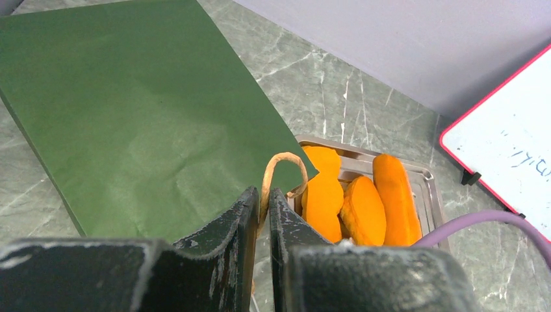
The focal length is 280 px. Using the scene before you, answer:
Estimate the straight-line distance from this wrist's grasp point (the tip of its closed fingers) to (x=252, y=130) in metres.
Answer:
0.149

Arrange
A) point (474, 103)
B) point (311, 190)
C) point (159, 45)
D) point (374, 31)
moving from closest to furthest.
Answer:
point (159, 45), point (311, 190), point (374, 31), point (474, 103)

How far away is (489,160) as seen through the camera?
583 mm

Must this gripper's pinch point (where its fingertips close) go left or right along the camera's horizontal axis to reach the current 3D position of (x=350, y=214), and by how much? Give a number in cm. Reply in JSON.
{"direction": "right", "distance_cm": 11.5}

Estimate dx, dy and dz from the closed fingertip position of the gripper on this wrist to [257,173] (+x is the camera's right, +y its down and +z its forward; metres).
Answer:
(-0.011, -0.002, 0.128)

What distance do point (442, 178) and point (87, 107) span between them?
642 mm

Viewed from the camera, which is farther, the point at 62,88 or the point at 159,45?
the point at 159,45

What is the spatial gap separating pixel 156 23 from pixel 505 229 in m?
0.794

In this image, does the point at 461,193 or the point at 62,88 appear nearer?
the point at 62,88

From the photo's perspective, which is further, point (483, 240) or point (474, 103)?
point (474, 103)

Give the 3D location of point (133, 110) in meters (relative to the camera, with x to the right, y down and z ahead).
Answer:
(-0.131, -0.043, 0.259)

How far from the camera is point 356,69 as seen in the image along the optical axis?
60.5 centimetres

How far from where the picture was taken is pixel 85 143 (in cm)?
23.4

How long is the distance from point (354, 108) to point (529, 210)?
0.471m

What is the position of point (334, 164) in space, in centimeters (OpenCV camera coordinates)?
(9.3, 1.0, 43.7)

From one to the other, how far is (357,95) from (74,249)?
0.591 meters

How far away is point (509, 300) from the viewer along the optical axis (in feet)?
1.814

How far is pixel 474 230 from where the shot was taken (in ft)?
1.904

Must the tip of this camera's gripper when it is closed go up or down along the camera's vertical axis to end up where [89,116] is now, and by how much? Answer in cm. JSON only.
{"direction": "up", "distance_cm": 5.4}

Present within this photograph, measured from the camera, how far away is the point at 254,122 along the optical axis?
0.294 m

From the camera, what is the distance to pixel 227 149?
276 millimetres

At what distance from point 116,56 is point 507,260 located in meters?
0.794

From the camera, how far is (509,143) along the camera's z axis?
562 mm

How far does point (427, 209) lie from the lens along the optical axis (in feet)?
1.787

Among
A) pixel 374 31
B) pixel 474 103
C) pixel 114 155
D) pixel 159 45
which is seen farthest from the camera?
pixel 474 103

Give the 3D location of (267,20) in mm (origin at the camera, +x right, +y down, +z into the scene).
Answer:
(-14, -266, 541)

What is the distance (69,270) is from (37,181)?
355 millimetres
